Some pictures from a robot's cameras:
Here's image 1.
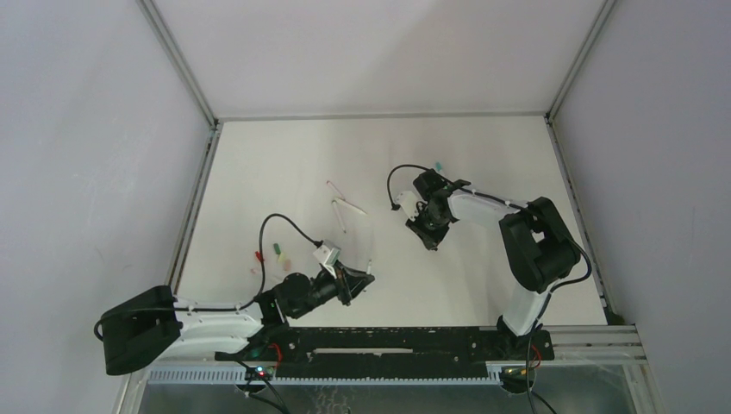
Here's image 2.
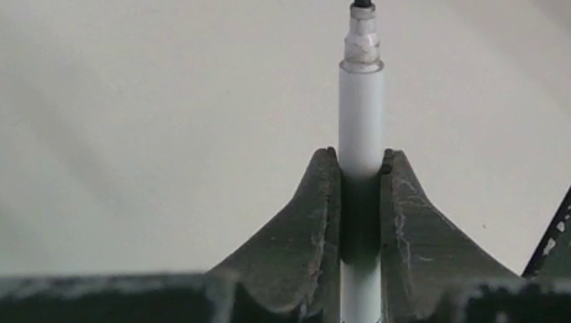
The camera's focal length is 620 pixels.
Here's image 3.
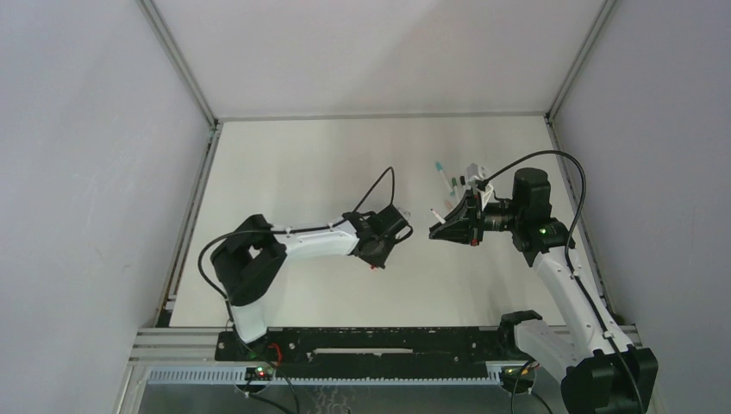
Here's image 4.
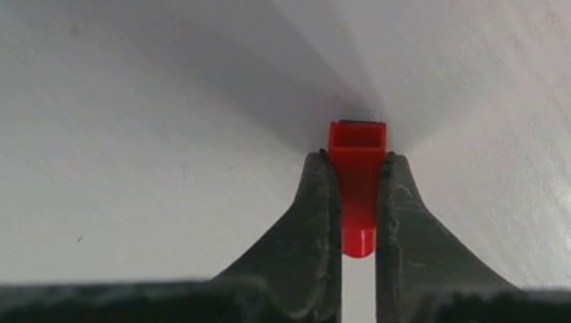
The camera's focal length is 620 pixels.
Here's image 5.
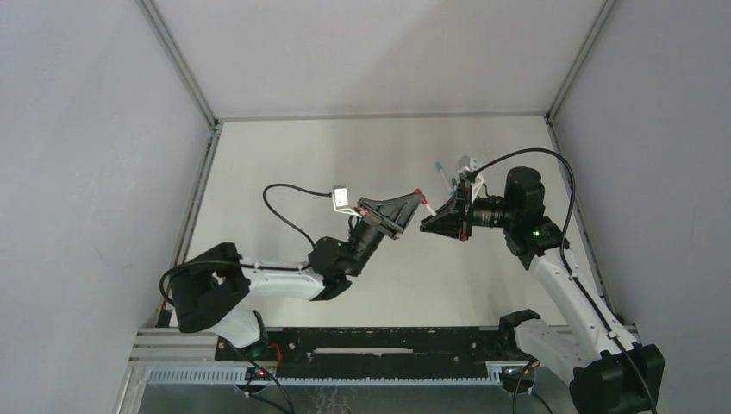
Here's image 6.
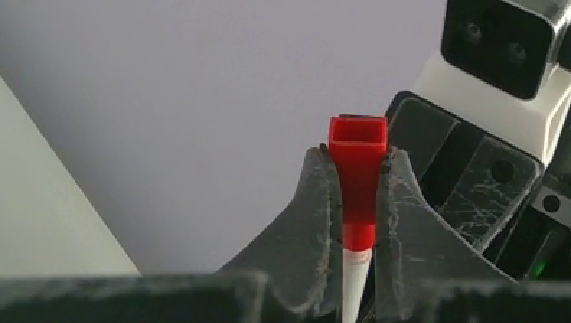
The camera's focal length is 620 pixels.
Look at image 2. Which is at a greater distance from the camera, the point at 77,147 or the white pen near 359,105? point at 77,147
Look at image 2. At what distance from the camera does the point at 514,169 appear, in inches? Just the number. 11.7
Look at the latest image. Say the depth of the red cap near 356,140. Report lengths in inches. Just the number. 5.5
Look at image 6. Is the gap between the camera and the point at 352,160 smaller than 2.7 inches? No
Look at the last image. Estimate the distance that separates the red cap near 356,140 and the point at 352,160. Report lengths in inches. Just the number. 0.3
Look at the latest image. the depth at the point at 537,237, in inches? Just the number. 8.6
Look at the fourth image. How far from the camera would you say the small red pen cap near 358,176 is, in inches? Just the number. 4.9
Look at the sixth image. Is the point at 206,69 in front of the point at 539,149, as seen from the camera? No
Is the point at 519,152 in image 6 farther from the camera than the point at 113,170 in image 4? Yes
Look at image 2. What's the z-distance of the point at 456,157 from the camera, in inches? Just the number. 11.3
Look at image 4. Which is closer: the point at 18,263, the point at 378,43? point at 378,43
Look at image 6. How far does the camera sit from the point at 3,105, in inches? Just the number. 27.7
